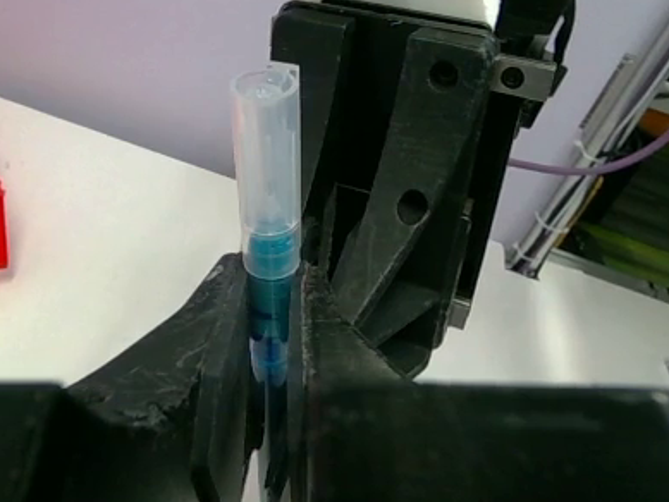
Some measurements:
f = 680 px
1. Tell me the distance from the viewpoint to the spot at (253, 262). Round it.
13 centimeters
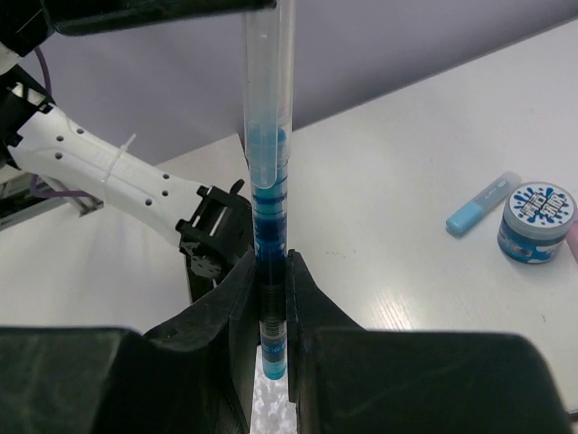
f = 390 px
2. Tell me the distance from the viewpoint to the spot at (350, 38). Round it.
64 centimeters
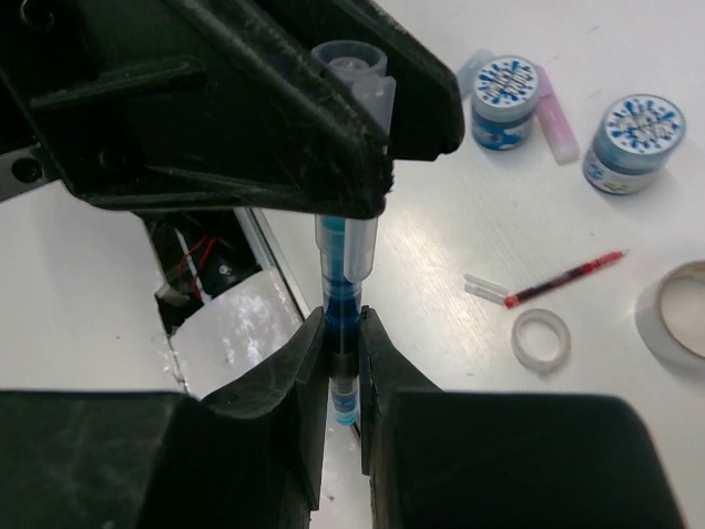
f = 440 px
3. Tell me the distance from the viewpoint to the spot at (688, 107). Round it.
42 centimeters
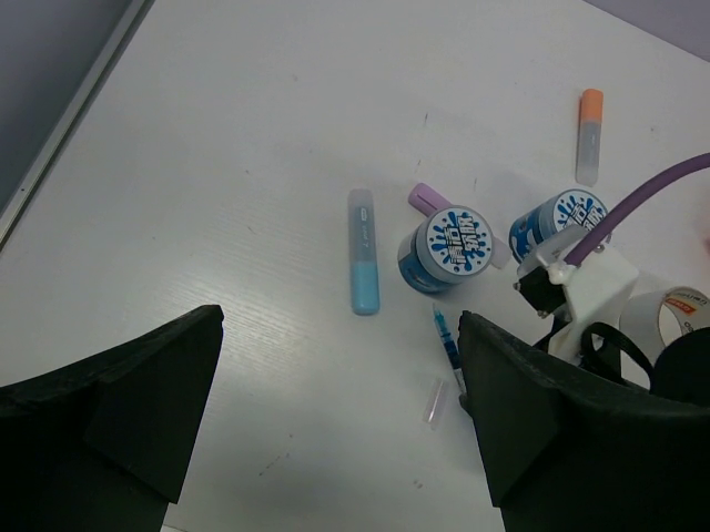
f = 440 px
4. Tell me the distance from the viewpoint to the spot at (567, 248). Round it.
23 centimeters
